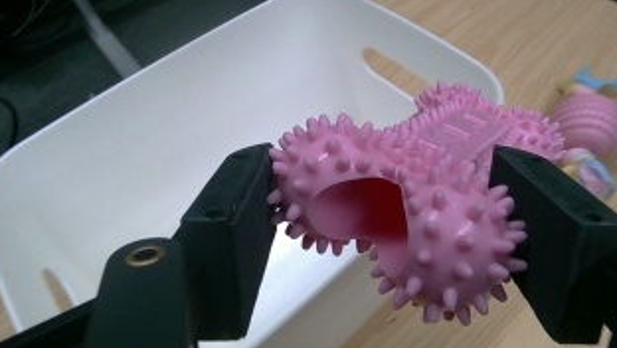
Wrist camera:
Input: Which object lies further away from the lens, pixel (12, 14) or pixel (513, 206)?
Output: pixel (12, 14)
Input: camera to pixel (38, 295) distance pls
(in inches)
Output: 8.9 inches
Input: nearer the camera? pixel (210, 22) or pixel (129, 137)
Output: pixel (129, 137)
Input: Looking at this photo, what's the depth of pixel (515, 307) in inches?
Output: 12.1 inches
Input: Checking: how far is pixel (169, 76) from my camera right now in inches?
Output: 11.2 inches
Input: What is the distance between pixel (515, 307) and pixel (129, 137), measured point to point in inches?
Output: 11.6 inches
